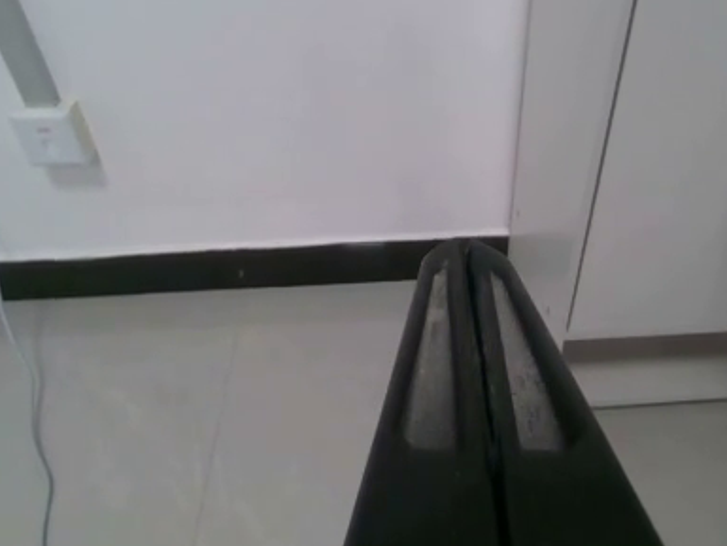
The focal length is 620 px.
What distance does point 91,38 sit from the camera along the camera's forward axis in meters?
0.617

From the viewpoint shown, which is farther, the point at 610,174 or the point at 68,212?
the point at 68,212

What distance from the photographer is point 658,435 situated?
64.0 centimetres

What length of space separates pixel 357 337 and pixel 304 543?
24.8 cm

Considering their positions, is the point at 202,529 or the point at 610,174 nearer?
the point at 610,174

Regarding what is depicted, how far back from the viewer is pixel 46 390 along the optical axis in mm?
720

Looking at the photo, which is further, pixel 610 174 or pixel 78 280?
pixel 78 280

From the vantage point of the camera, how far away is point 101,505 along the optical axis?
625 mm

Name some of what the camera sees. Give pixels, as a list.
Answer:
- grey cable [48,477]

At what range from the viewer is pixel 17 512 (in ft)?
2.054

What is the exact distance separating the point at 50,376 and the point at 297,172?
37.1 cm

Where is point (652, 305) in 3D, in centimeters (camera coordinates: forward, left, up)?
(54.9, -26.8, -3.0)

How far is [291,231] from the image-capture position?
758 mm

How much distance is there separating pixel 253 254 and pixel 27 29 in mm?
321

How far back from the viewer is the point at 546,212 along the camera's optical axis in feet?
1.908

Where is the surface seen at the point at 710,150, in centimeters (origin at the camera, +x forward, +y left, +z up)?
(44.3, -26.2, 9.3)

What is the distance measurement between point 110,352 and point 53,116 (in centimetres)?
27.5

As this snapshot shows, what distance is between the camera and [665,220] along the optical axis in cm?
48.5
